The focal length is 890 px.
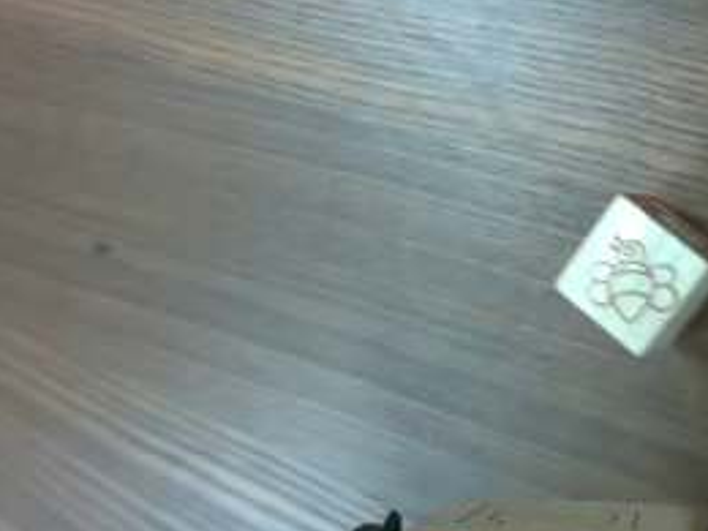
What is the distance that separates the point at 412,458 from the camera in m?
0.288

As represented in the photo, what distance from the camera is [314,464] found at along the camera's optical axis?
1.020 feet

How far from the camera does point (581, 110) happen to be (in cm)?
24.7

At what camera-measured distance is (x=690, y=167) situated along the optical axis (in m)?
0.230

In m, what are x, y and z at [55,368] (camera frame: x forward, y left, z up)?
(0.381, 0.113, -0.040)

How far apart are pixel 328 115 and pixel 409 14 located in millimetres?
43

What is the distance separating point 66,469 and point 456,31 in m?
0.236

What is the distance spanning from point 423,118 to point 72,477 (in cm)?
21.0

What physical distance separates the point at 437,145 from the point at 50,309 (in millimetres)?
184

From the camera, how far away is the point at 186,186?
33.5 cm

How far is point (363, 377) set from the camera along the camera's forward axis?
297mm

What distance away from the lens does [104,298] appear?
0.362m

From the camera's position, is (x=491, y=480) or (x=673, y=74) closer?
(x=673, y=74)

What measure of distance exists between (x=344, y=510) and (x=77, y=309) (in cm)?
13.8

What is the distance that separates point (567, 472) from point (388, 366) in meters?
0.068

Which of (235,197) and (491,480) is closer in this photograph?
(491,480)

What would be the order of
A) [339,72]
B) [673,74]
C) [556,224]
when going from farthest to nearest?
[339,72]
[556,224]
[673,74]

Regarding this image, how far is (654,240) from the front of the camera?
0.680 ft

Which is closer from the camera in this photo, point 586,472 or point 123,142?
point 586,472

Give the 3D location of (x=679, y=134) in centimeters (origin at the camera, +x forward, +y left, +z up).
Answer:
(23.1, -8.9, 3.6)

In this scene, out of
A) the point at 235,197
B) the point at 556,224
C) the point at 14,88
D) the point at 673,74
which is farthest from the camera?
the point at 14,88

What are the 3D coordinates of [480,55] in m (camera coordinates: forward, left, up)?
(0.264, -0.039, 0.063)

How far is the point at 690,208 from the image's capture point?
230 millimetres
